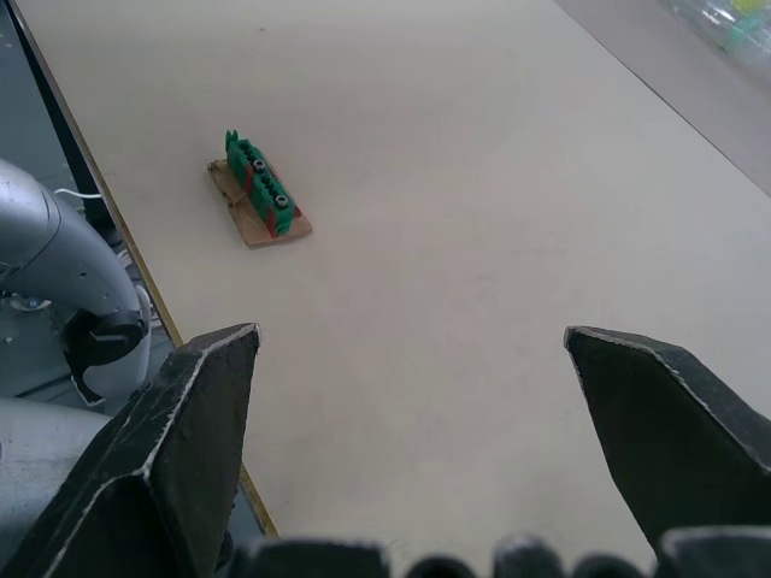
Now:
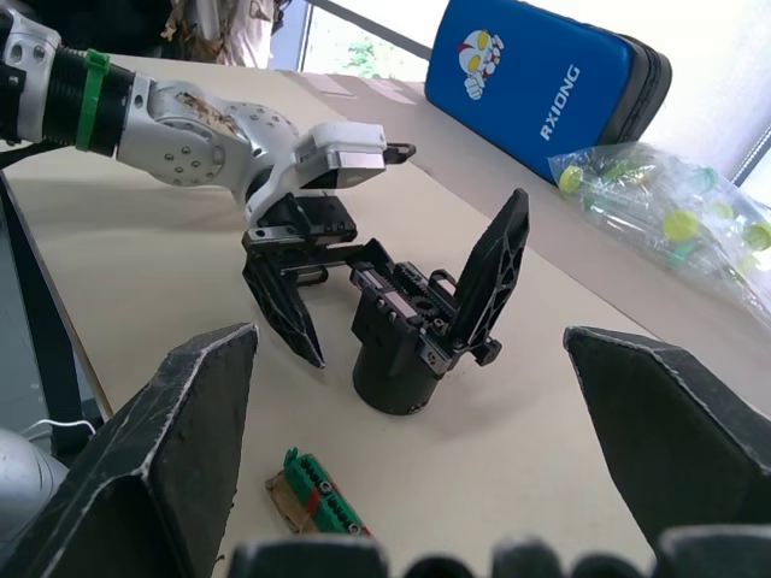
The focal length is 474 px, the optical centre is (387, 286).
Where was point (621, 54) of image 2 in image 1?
out of view
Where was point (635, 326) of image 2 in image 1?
[656, 98]
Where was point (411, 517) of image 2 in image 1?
[352, 214]
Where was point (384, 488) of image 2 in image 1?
[330, 188]
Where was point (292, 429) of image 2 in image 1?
[242, 126]
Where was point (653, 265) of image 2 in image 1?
[705, 44]
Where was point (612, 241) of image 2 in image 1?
[664, 12]
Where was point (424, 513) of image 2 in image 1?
[366, 213]
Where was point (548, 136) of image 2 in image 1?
out of view
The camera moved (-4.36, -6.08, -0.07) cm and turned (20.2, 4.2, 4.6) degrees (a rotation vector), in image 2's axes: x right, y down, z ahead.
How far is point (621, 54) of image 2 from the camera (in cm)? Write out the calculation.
Same point in image 1: out of view, so can't triangulate
Estimated depth ≈ 58.0 cm
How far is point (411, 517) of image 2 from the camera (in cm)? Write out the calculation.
Same point in image 1: (352, 214)
Lens distortion: small
Without the rotation = (352, 214) rotated by (-20.2, -4.2, -4.6) degrees = (317, 388)
Disparity in y = 388 − 517 = -129 px
Pixels from centre = 388 − 286 = 102 px
Depth = (focal length × move down − pixels from centre × move ahead) ÷ disparity = (474 × (-6.08) − 102 × (-0.07)) ÷ (-129) = (-2881.92 − (-7.14)) ÷ (-129) = -2874.78 ÷ (-129) = 22.3 cm
